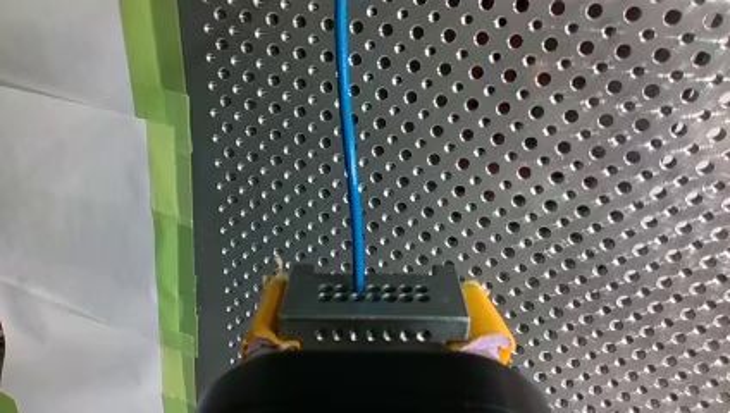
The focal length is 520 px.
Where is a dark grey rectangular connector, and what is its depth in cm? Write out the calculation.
Position in the image: (407, 314)
Endpoints: (281, 307), (465, 307)
Span in pixels = 465 - 281 = 184 px
Actual span ≈ 4.0 cm
Depth = focal length · actual span / span in pixels = 520 · 4.0 / 184 = 11.3 cm
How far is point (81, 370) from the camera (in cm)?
59.8
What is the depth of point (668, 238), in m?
0.331
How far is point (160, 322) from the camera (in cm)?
51.1
